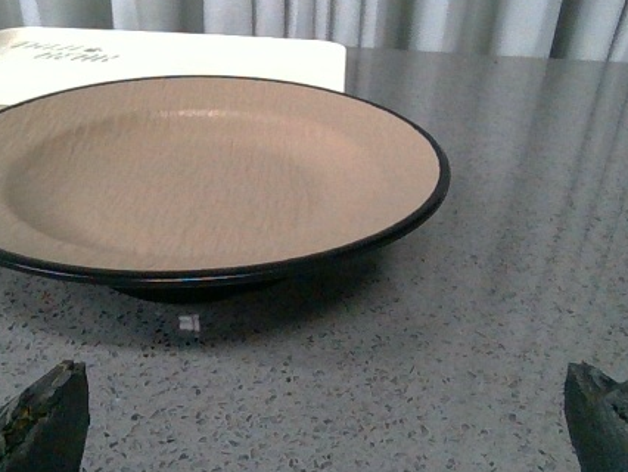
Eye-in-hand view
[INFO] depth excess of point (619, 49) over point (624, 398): 60 centimeters
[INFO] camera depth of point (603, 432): 9 centimeters
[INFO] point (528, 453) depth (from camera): 19 centimeters
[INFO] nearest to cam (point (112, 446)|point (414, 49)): point (112, 446)
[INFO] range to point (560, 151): 44 centimeters
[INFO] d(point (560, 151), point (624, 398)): 38 centimeters
